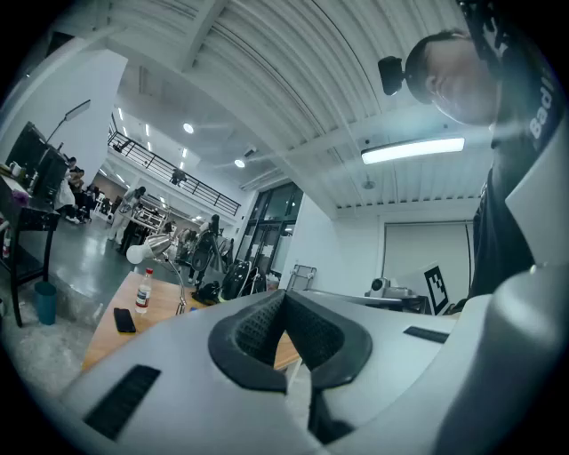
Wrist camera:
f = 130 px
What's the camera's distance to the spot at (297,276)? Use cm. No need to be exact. Looks like 322 centimeters.
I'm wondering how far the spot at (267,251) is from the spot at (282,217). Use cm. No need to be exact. Around 135 centimeters.
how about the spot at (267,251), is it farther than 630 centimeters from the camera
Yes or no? No
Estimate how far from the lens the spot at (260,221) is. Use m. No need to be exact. Approximately 5.44 meters.
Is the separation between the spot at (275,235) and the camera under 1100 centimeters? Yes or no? Yes
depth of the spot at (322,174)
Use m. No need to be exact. Around 2.25 meters.
